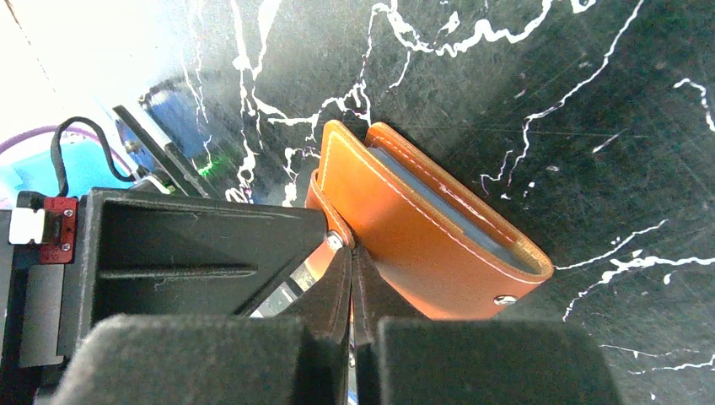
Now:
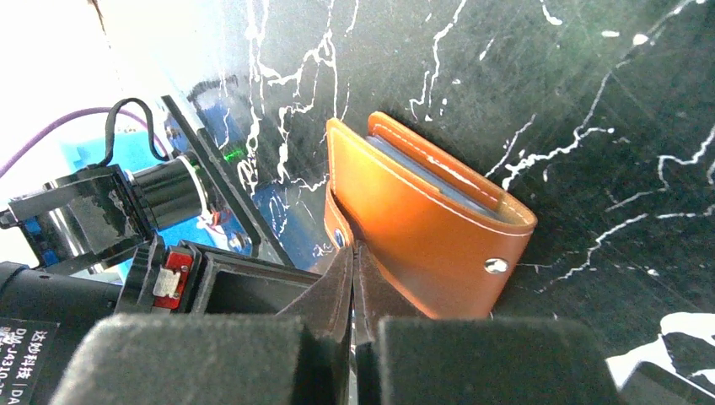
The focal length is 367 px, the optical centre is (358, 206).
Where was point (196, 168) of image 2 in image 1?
[170, 189]
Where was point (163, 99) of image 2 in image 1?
[116, 110]
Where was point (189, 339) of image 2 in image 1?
on the gripper
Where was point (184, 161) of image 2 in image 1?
[154, 182]
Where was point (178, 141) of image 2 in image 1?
[141, 156]
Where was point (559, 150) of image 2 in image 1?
[693, 260]
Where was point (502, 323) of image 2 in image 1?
on the gripper
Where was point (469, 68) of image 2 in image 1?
[574, 158]
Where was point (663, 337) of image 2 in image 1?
out of view
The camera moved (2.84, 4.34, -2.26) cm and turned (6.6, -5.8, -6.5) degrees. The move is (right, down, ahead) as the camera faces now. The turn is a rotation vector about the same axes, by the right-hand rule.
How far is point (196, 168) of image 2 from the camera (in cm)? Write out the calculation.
In image 1: (170, 189)
Lens distortion: small
Corrected for the turn = (170, 189) rotated by (-6.6, 5.8, 6.5) degrees = (216, 213)
Shift in y = 213 - 168 = 45 px
Pixels from centre = 213 - 206 = 7 px
Depth = (focal length * move down - pixels from centre * move ahead) / shift = (367 * 4.34 - 7 * (-2.26)) / 45 = (1592.78 - (-15.82)) / 45 = 1608.6 / 45 = 35.7 cm
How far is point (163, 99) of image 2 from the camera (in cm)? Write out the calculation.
In image 1: (116, 110)
Lens distortion: small
Corrected for the turn = (116, 110) rotated by (-6.6, 5.8, 6.5) degrees = (180, 136)
Shift in y = 136 - 99 = 37 px
Pixels from centre = 136 - 206 = -70 px
Depth = (focal length * move down - pixels from centre * move ahead) / shift = (367 * 4.34 - (-70) * (-2.26)) / 37 = (1592.78 - 158.2) / 37 = 1434.58 / 37 = 38.8 cm
